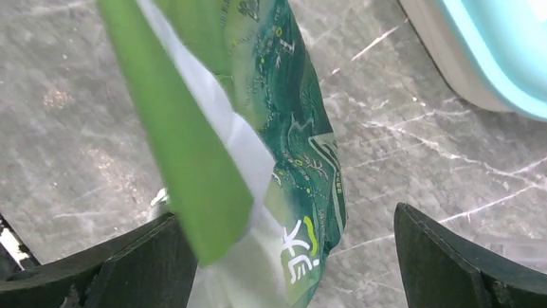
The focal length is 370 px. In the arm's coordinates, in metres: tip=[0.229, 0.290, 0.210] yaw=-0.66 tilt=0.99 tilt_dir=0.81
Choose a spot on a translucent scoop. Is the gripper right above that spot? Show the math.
Translucent scoop: at (525, 251)
Spot straight below the gripper: (276, 207)
Gap right in the picture ≈ 0.257 m
Gap up in the picture ≈ -0.045 m
Picture right, in the arm's axes = (cos(yaw), sin(yaw)) = (cos(-0.66), sin(-0.66)) = (0.790, -0.613)
Picture up, in the arm's axes = (-sin(yaw), cos(yaw)) = (0.613, 0.790)
Move = gap right × picture right + gap up × picture up = 0.257 × (0.790, -0.613) + (-0.045) × (0.613, 0.790) = (0.175, -0.193) m
New position = tip + move = (0.229, 0.290) + (0.175, -0.193) = (0.404, 0.097) m
Length of the move = √(0.175² + (-0.193)²) = 0.261 m
Lined up (within 0.02 m)? 0.261 ≥ 0.02, so no
